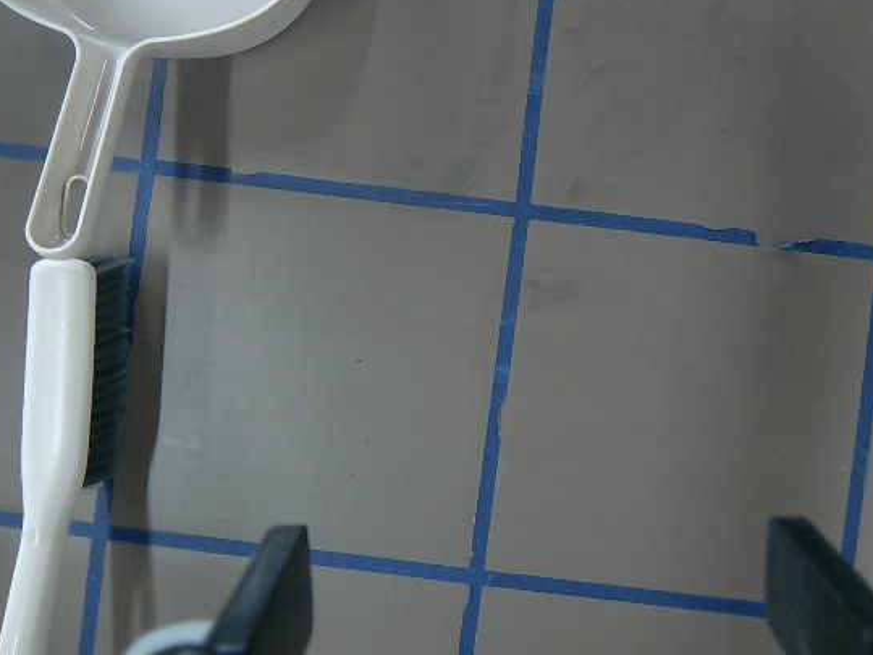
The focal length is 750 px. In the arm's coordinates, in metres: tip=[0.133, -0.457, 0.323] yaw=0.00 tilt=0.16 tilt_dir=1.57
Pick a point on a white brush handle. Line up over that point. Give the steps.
White brush handle: pixel (60, 322)
Where the gripper would land: (500, 390)
Error right in the picture ≈ -0.255 m
Error up in the picture ≈ 0.048 m
Picture right, in the arm's axes = (cos(yaw), sin(yaw)) = (cos(0.00), sin(0.00)) = (1.000, 0.000)
Picture up, in the arm's axes = (-sin(yaw), cos(yaw)) = (0.000, 1.000)
Move = error right * picture right + error up * picture up = -0.255 * (1.000, 0.000) + 0.048 * (0.000, 1.000) = (-0.255, 0.048) m
Goal = tip + move = (0.133, -0.457) + (-0.255, 0.048) = (-0.122, -0.409) m
Length of the move = sqrt((-0.255)^2 + 0.048^2) = 0.259 m
Lined up already (within 0.02 m)? 0.259 >= 0.02, so no
